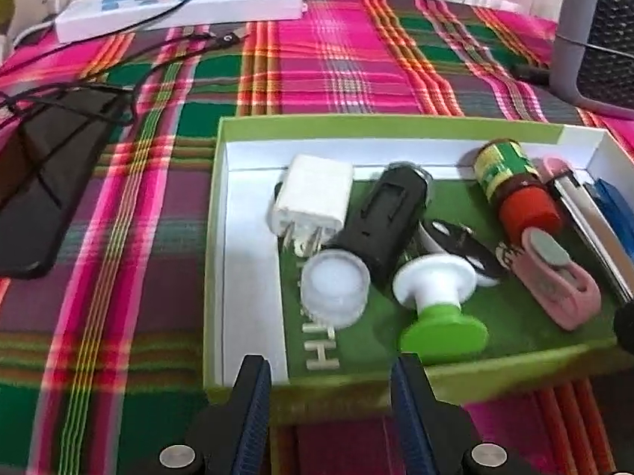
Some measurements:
[request] Which is closest to the camera between the white-and-green suction knob and the black phone? Answer in JSON.
[reply] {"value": "white-and-green suction knob"}
[request] Estimate how far the grey fan heater at (614,43) lies from the black holder at (388,219) in the physical scene. Give it in cm. Answer in JSON.
[reply] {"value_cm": 26.5}
[request] What is the true 3D distance from the pink clip at (555,276) to the white power strip at (253,6) (cm)? Answer in JSON.
[reply] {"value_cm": 36.4}
[request] Give me the width of the white round cap, please. Give it in cm. Answer in JSON.
[reply] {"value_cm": 2.7}
[request] Quick one: the grey fan heater or the black holder, which is farther out from the camera? Answer in JSON.
[reply] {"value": "grey fan heater"}
